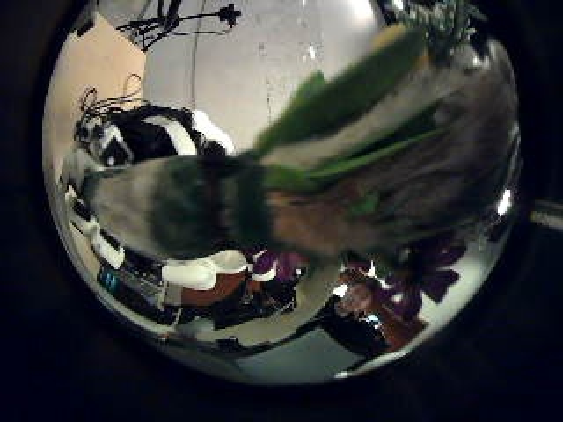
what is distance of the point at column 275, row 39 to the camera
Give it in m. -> That's 1.067 meters.
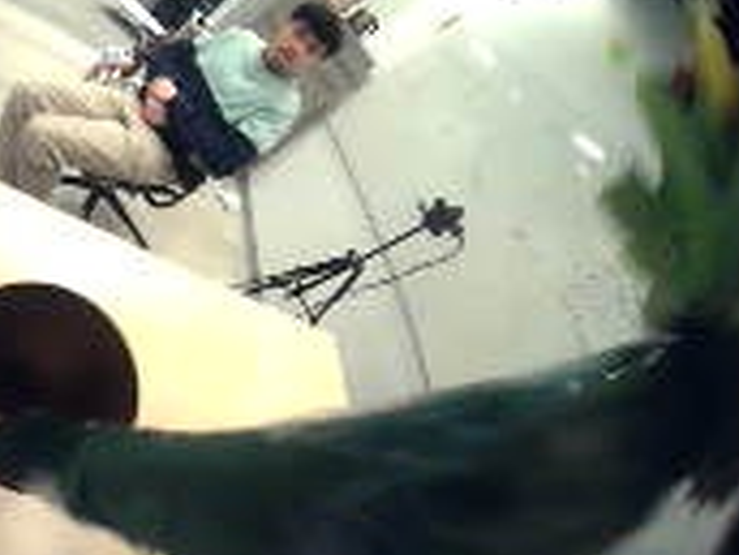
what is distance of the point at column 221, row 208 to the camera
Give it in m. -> That's 1.999 meters.
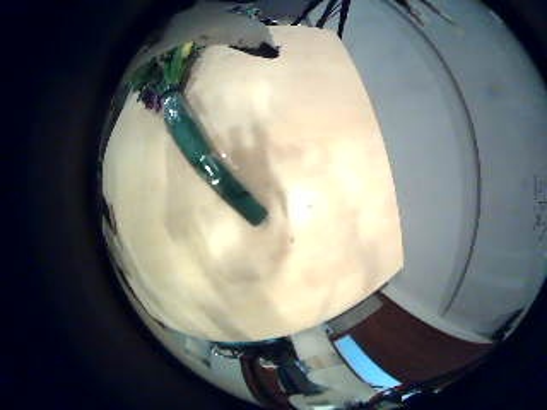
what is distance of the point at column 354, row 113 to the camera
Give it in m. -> That's 0.252 meters.
